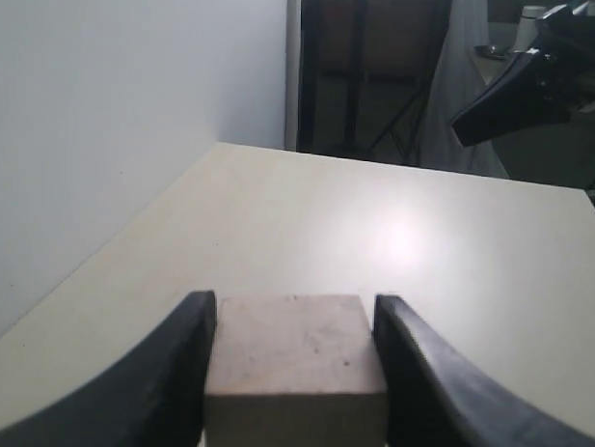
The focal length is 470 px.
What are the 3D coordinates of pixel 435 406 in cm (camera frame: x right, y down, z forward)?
(2.2, 2.9, 7.7)

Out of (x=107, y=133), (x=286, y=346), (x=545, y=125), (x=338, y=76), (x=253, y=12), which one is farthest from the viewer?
(x=338, y=76)

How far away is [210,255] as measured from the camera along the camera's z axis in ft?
2.081

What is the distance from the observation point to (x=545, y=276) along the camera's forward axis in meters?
0.626

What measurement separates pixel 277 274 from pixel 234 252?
7.4 centimetres

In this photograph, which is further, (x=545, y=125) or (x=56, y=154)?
(x=56, y=154)

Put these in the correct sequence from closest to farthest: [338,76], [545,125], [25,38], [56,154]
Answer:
[545,125] < [25,38] < [56,154] < [338,76]

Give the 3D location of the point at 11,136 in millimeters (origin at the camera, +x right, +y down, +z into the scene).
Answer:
(-280, -85, 464)

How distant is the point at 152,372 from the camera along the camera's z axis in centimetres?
8.0

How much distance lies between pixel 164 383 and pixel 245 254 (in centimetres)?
56.4

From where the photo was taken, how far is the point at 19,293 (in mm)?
512

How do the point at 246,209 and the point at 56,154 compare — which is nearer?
the point at 56,154

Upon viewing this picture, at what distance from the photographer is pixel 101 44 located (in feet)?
1.868

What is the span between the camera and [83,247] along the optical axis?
1.973ft

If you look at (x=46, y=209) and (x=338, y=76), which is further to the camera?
(x=338, y=76)

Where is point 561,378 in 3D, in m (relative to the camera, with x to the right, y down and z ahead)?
(0.260, 0.153, 0.482)

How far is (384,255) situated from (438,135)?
1729 millimetres

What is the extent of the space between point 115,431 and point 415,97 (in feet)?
8.678

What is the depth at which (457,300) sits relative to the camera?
1.891 ft

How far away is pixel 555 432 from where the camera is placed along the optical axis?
6.8cm

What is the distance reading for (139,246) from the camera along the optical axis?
25.39 inches

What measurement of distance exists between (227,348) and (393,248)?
22.92 inches

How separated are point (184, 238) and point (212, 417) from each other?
616 mm
